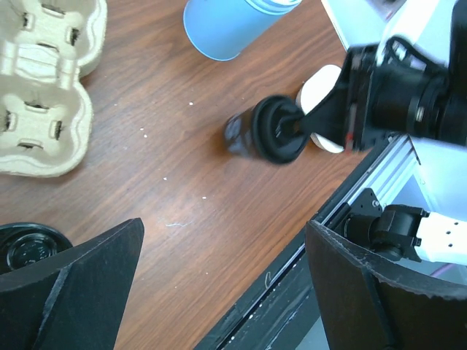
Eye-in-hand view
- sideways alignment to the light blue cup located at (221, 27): left: 1.2 centimetres
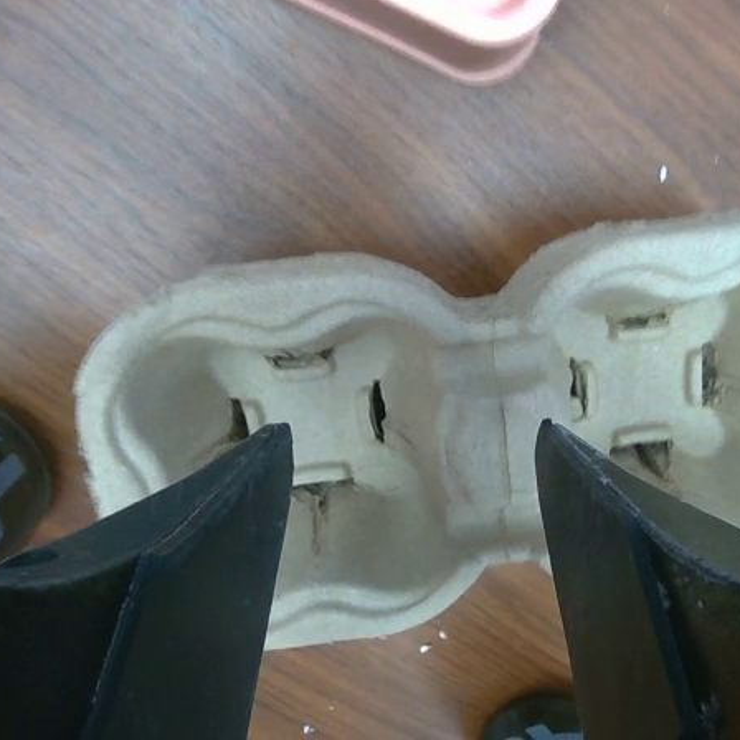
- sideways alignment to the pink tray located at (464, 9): right: 1.4 centimetres
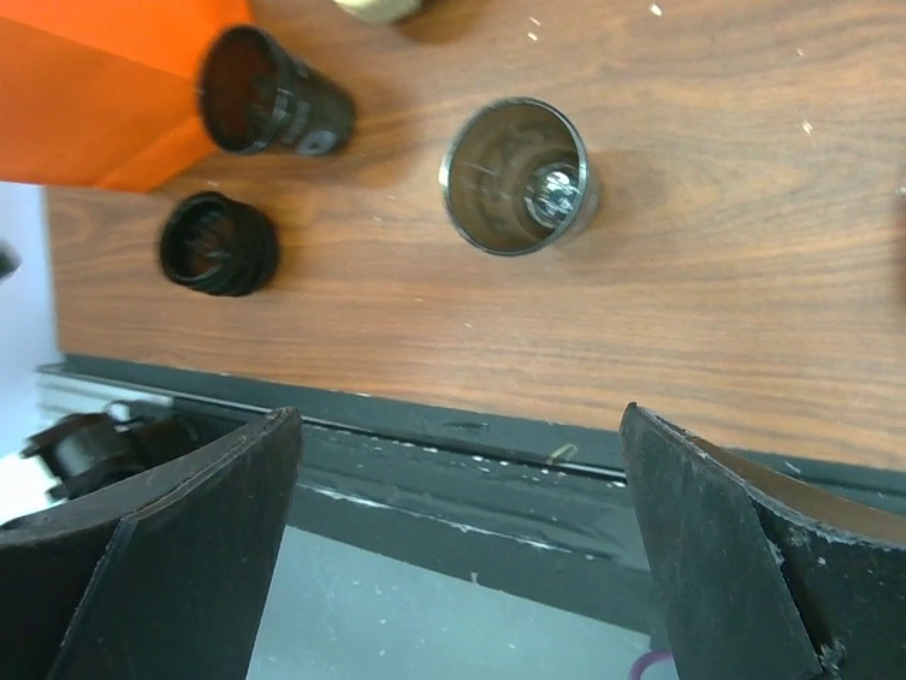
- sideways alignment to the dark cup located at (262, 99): left: 16.1 centimetres
